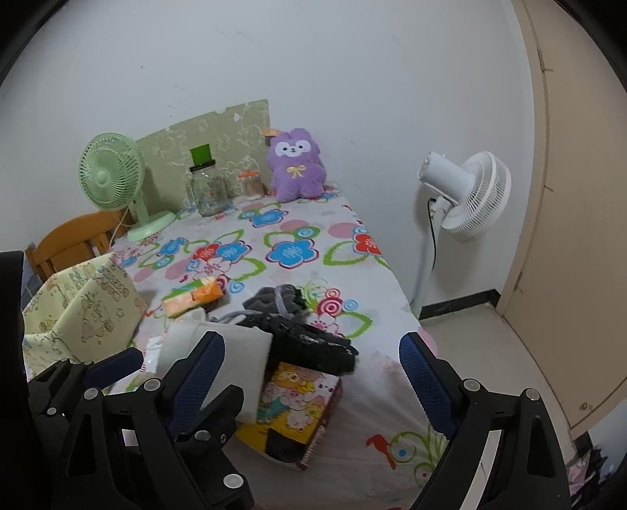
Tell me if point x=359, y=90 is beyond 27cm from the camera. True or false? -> True
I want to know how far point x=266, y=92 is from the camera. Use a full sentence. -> Point x=266, y=92 sits 54.4cm from the camera.
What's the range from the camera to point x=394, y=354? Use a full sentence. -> In camera coordinates, point x=394, y=354 has a depth of 19.7cm.
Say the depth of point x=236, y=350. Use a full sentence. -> Point x=236, y=350 is at a depth of 15.9cm.
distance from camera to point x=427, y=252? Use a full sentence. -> From where the picture was taken, point x=427, y=252 is about 72.1cm away.
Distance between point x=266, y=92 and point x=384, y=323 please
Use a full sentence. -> The straight-line distance between point x=266, y=92 and point x=384, y=323 is 66.8cm.
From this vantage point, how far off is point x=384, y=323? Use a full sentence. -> From the lens, point x=384, y=323 is about 22.9cm away.
